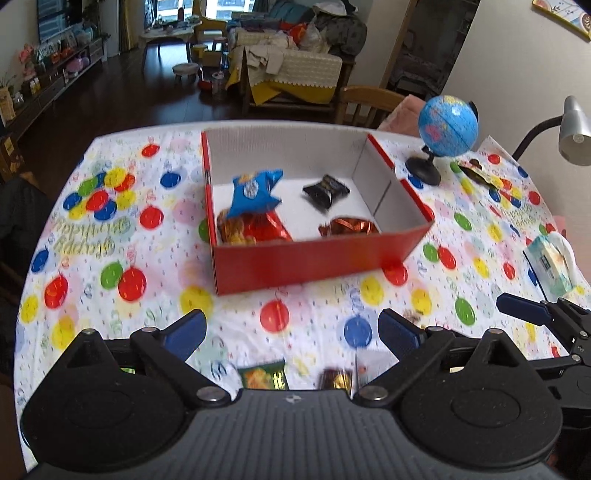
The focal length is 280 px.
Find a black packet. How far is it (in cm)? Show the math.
Pixel: (326, 192)
Edges: (318, 181), (335, 203)
Apparent size = √((335 - 318)² + (203 - 181)²) = 28 px
Actual size ≈ 4.7 cm
Distance = focal length × actual size / apparent size = 280 × 4.7 / 28 = 47.0 cm
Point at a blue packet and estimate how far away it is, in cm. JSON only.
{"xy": [255, 192], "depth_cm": 30.9}
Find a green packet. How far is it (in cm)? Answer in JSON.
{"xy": [264, 375], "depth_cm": 28.3}
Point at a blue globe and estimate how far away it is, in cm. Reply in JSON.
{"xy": [448, 127], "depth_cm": 45.9}
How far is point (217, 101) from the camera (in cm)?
216.5
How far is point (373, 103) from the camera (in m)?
0.903
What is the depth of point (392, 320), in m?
0.120
